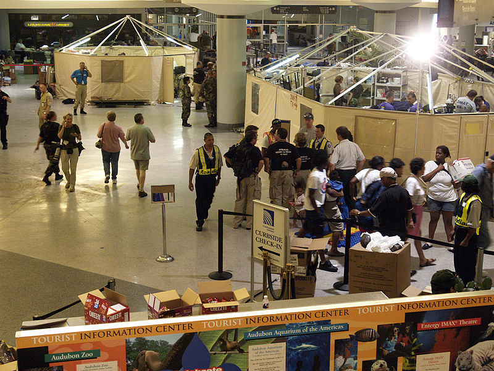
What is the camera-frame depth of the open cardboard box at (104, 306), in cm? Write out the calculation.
Edges: (83, 305), (128, 305)
Actual size across the view ≈ 34.3 cm
Size in the image = 128 - 83 = 45 px
Focal length ≈ 610 px
Distance from the camera = focal length * actual size / size in the image = 610 * 34.3 / 45 = 465.0 cm
